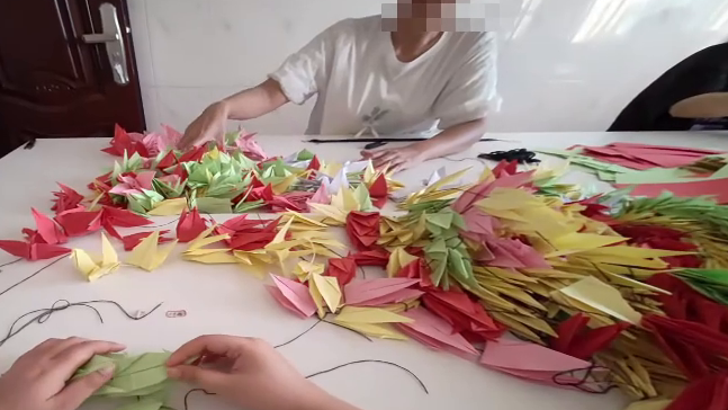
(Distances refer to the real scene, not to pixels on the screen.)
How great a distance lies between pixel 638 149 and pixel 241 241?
105.7 cm

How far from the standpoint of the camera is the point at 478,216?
51.8 centimetres

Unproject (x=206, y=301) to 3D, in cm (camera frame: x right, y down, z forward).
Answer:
(-15.9, 13.1, 35.1)

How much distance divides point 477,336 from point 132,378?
32.4 cm

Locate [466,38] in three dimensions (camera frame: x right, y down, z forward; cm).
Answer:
(18.3, -46.8, 112.2)

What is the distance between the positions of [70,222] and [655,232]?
0.719 meters

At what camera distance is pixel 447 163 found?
3.281 ft

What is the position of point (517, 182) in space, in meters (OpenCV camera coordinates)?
(0.163, -0.024, 0.556)

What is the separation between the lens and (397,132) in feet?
3.966

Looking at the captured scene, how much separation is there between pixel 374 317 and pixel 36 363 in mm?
312

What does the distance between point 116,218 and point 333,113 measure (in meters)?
0.788

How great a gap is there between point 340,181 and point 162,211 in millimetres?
307

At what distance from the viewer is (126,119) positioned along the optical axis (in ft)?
5.261

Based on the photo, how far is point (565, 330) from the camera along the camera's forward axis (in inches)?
15.46

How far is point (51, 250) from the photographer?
357 millimetres

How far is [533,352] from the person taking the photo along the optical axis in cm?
36.9

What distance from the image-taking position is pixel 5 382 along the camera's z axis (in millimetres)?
150

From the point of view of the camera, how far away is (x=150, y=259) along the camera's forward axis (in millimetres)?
378

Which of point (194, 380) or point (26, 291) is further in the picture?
point (26, 291)
